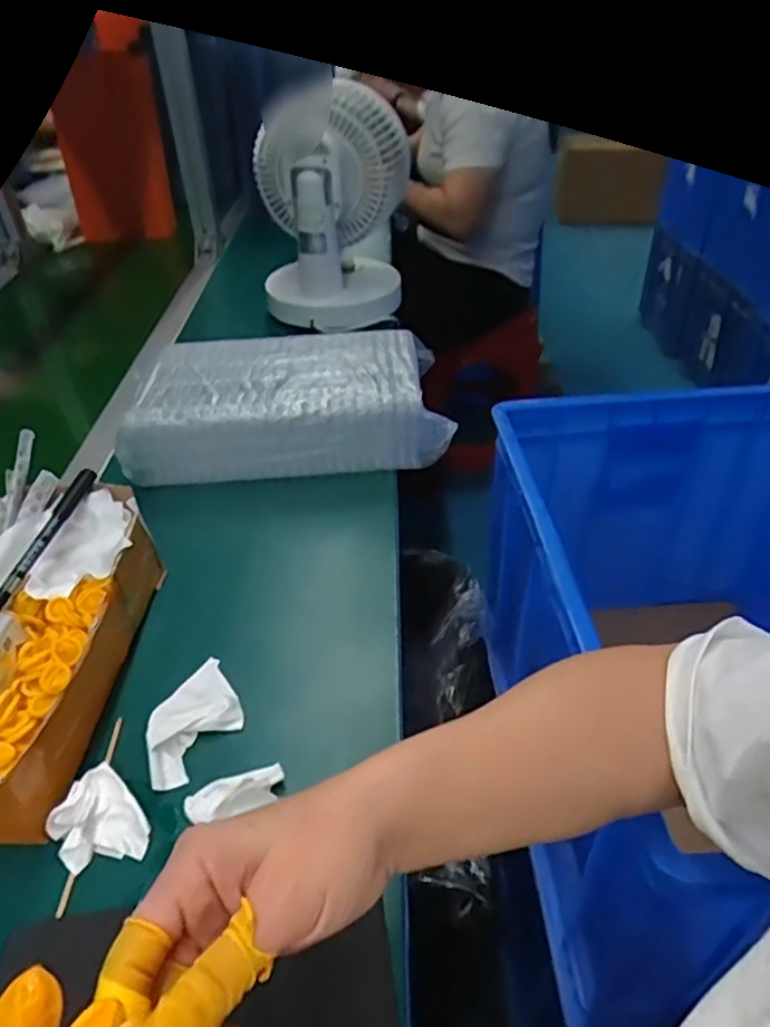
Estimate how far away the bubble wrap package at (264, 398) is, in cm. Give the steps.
Edges: (115, 449), (456, 423)
Physical size ≈ 35.3 cm
Apparent size = √((456 − 115)² + (449 − 423)²) = 342 px
Focal length ≈ 670 px
Depth = focal length × physical size ÷ apparent size = 670 × 35.3 ÷ 342 = 69.2 cm
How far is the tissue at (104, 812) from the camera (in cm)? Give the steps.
Edges: (89, 769), (140, 861)
Physical size ≈ 6.1 cm
Apparent size = √((140 − 89)² + (861 − 769)²) = 105 px
Depth = focal length × physical size ÷ apparent size = 670 × 6.1 ÷ 105 = 38.9 cm
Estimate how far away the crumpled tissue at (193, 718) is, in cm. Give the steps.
Edges: (150, 781), (237, 694)
Physical size ≈ 8.3 cm
Apparent size = √((237 − 150)² + (781 − 694)²) = 123 px
Depth = focal length × physical size ÷ apparent size = 670 × 8.3 ÷ 123 = 45.2 cm
